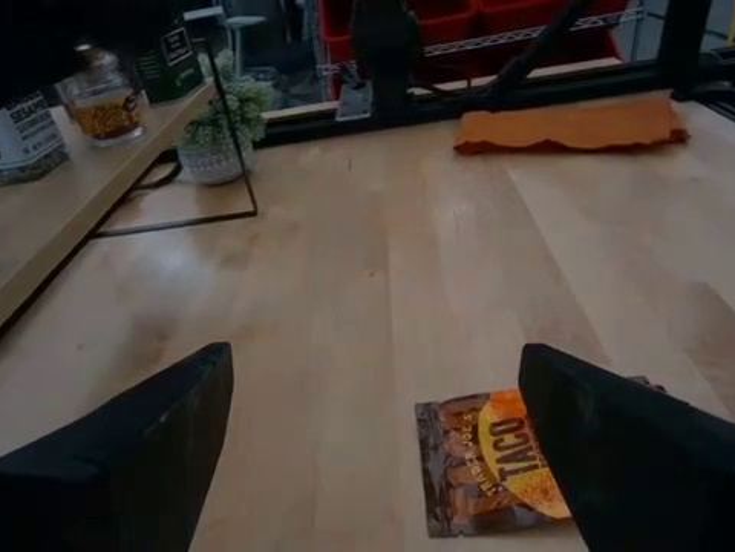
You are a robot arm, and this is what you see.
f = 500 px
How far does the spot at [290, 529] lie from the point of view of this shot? The depth of the spot at [290, 529] is 9.5 inches.
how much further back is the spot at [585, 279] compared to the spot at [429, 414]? Along the optical axis, the spot at [585, 279] is offset behind the spot at [429, 414] by 3.3 inches.
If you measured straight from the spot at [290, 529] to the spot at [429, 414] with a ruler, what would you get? The direct distance between the spot at [290, 529] and the spot at [429, 414] works out to 3.9 inches.
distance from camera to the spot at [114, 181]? The camera depth at the spot at [114, 181] is 10.7 inches.
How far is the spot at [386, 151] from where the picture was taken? From the viewpoint of this photo, the spot at [386, 151] is 24.8 inches away.
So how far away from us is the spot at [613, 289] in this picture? Along the camera's viewing axis, the spot at [613, 289] is 14.2 inches out.
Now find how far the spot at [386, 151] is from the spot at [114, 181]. As the crow flies, the spot at [114, 181] to the spot at [386, 151] is 16.1 inches.
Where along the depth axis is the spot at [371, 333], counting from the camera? The camera sees the spot at [371, 333] at a depth of 13.9 inches.
